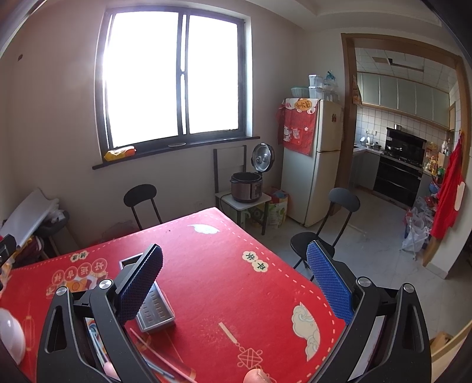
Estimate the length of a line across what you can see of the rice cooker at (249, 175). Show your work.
Real size ≈ 57.6 cm
Edge pixels: (240, 202), (261, 143)
Apparent size = √((261 − 240)² + (202 − 143)²) = 63 px
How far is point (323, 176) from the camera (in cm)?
171.5
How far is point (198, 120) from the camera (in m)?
1.577
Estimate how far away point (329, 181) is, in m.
1.825
